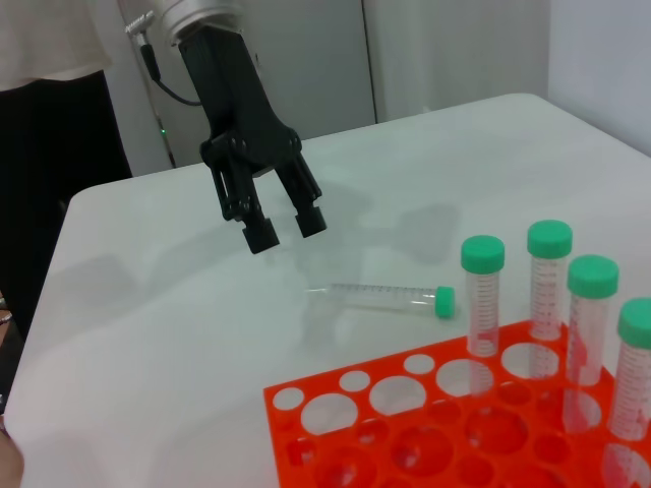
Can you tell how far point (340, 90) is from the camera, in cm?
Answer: Approximately 213 centimetres.
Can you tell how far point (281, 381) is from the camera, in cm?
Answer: Approximately 44 centimetres.
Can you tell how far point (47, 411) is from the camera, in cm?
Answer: Approximately 44 centimetres.
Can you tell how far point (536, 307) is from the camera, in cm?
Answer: Approximately 35 centimetres.
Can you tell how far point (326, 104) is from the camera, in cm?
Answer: Approximately 215 centimetres.
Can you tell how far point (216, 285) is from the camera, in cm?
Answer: Approximately 55 centimetres.
